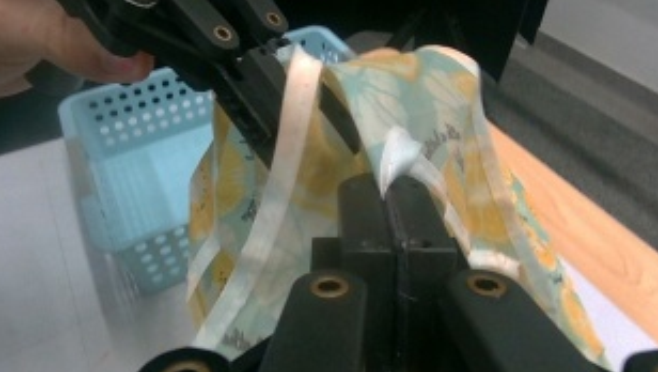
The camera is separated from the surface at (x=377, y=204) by 3.8 in.
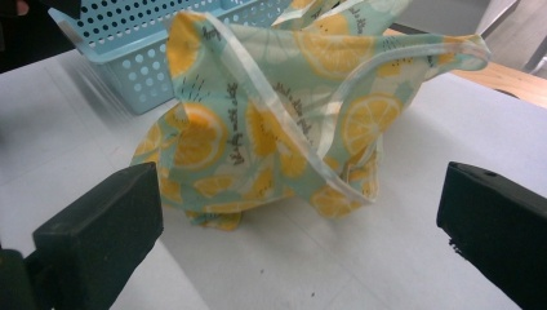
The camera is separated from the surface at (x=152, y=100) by 13.8 in.
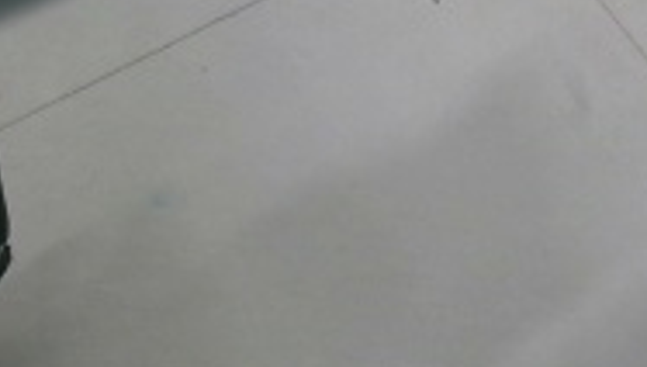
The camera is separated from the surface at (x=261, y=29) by 5.5 in.
